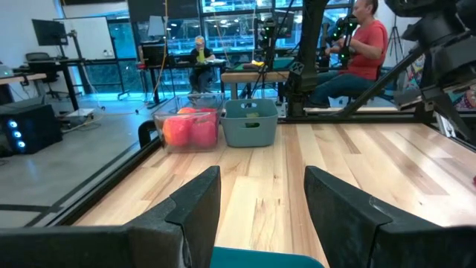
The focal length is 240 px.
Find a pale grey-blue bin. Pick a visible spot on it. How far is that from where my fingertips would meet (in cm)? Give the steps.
Where the fingertips would meet: pixel (262, 178), depth ≈ 11.0 cm
Pale grey-blue bin: pixel (242, 136), depth ≈ 57.9 cm
Forward = object depth − fingertip depth = 57.9 − 11.0 = 46.9 cm
Right of the fingertips ≈ -0.6 cm
Down from the fingertips ≈ -1.9 cm
Distance = √(forward² + right² + down²) = √(46.9² + (-0.6)² + (-1.9)²) = 46.9 cm
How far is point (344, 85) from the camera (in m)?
2.103
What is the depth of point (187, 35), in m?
4.366
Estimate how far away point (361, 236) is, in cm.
6.4
